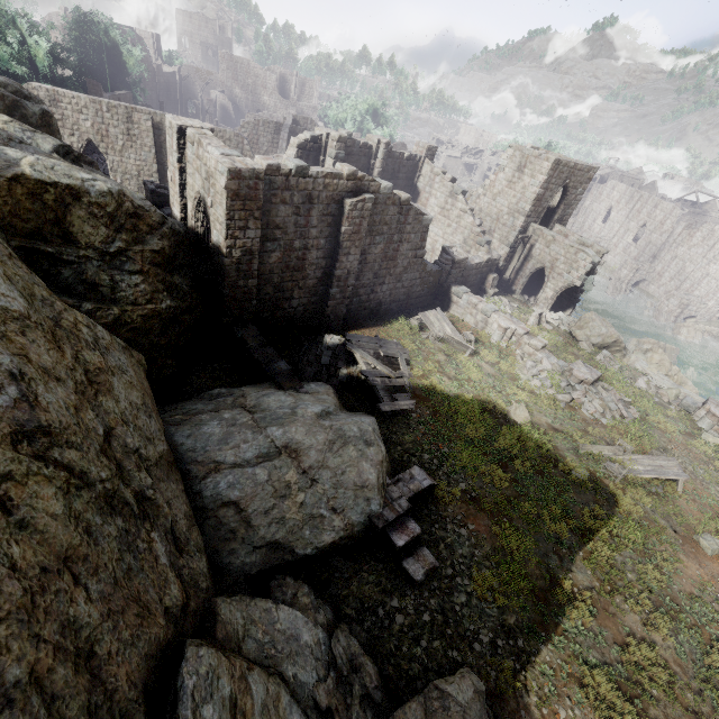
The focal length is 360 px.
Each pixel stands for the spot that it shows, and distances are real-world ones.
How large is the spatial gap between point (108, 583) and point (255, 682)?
2689 mm

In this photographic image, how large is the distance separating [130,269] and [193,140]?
6288mm

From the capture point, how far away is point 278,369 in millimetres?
13195

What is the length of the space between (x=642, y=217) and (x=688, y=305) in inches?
704

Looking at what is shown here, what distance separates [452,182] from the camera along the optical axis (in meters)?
27.1

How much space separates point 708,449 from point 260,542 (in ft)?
65.5

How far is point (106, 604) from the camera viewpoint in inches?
180

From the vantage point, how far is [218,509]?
868 centimetres

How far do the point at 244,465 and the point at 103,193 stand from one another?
810 cm

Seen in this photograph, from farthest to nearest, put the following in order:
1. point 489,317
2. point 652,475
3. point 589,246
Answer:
point 589,246
point 489,317
point 652,475

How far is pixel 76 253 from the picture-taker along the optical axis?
9211mm

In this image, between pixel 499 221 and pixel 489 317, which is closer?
pixel 489 317

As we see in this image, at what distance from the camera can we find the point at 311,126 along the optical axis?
45094 millimetres

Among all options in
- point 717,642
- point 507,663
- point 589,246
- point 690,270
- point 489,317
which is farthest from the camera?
point 690,270

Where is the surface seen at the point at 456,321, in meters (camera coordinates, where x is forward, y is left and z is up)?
(22.73, -6.15, 2.38)

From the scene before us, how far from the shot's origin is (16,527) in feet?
13.4

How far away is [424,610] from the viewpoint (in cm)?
873

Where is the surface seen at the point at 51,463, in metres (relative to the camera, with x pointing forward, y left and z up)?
(4.84, 4.16, -1.40)

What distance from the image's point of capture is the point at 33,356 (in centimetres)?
570

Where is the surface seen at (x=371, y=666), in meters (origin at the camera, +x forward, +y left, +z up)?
(7.04, -0.23, -6.02)

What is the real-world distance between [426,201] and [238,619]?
96.2ft

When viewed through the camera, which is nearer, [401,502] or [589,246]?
[401,502]

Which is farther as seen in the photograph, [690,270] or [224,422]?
[690,270]
